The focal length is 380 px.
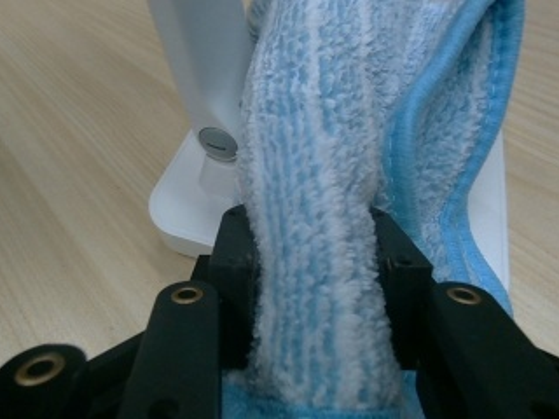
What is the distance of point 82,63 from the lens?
21.7cm

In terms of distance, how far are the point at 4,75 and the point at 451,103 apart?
0.786 ft

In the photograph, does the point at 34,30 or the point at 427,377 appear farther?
the point at 34,30

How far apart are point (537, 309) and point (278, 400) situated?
0.10m

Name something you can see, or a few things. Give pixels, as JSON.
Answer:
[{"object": "round silver button", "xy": [217, 145]}]

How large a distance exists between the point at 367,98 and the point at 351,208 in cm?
2.5

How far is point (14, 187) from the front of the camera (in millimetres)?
165

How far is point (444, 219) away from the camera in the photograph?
103 millimetres

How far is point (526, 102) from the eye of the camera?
7.26 inches

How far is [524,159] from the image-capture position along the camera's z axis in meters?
0.16

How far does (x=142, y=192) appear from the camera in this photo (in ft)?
0.53

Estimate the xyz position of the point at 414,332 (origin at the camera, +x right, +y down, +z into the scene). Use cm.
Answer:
(2.5, 2.3, 7.2)

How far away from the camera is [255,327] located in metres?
0.07

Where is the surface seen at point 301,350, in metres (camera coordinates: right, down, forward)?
(0.004, 0.026, 0.070)

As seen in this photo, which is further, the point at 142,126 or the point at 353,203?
the point at 142,126

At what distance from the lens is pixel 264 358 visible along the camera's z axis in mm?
72

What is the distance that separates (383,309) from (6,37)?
28.7cm

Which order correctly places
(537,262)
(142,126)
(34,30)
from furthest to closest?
(34,30) > (142,126) > (537,262)
